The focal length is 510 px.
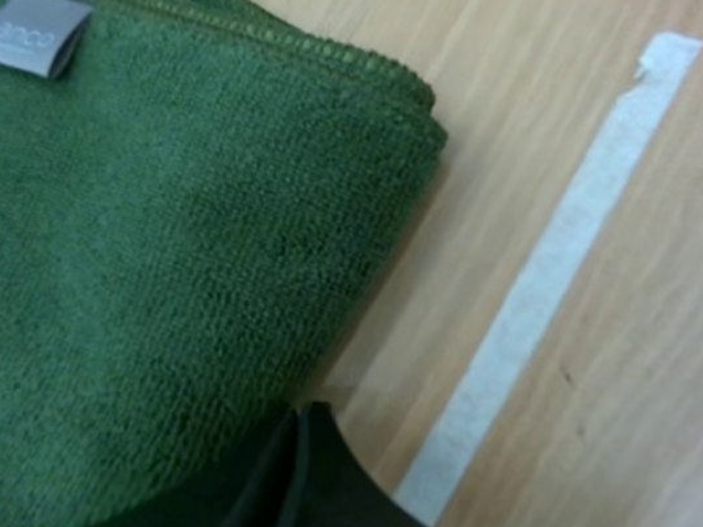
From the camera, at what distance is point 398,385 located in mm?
131

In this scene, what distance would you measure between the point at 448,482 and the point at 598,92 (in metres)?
0.109

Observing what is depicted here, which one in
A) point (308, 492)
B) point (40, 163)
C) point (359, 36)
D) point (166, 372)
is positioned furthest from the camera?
point (359, 36)

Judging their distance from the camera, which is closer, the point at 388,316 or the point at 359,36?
the point at 388,316

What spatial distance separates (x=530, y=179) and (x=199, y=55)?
0.088 meters

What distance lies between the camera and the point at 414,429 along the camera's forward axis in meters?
0.128

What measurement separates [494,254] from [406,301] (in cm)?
2.6

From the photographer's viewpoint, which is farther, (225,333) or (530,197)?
(530,197)

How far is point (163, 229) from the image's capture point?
0.376ft

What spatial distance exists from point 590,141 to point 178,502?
126 mm

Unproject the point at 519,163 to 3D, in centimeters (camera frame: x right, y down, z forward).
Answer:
(4.5, -2.7, 13.7)

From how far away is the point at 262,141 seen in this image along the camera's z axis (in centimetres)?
11.2

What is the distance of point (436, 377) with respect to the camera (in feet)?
0.424

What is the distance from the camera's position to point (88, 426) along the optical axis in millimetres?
107

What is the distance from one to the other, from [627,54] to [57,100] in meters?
0.151

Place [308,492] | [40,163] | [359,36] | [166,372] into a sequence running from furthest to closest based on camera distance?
[359,36] > [40,163] > [166,372] > [308,492]

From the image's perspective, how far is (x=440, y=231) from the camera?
0.451ft

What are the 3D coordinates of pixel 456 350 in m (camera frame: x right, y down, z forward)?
(0.027, 0.022, 0.130)

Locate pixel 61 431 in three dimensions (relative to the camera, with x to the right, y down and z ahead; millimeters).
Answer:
(-63, 37, 109)

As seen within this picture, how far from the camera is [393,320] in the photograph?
5.33 inches

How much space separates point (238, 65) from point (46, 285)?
7.0 centimetres

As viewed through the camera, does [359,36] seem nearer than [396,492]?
No

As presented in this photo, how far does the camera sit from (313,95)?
11.2cm
